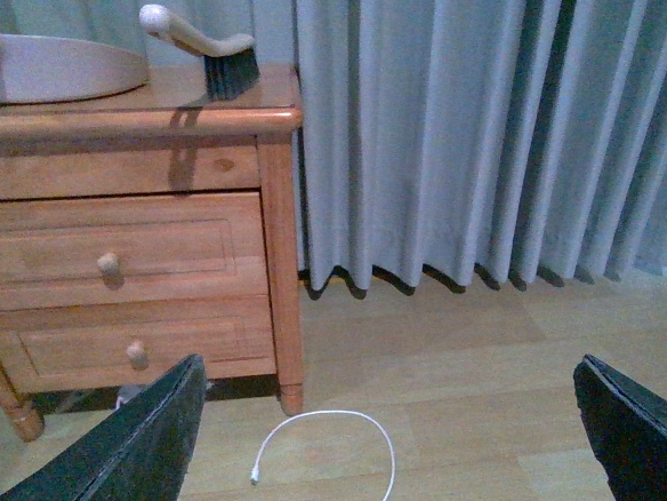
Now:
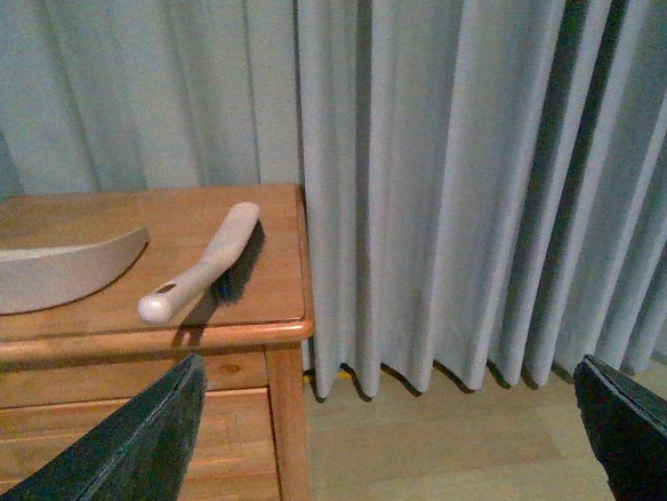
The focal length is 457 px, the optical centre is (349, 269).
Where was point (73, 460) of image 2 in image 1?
on the gripper
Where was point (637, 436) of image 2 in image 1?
on the gripper
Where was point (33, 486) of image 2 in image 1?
on the gripper
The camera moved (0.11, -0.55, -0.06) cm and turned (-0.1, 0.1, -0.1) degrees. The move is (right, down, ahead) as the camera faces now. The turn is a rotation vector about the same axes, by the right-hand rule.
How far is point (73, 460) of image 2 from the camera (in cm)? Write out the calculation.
Match in image 1: it moves with the camera, so can't triangulate
Depth ≈ 6.8 cm
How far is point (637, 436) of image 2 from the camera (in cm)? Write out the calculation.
Match in image 1: it moves with the camera, so can't triangulate
Depth ≈ 8.0 cm
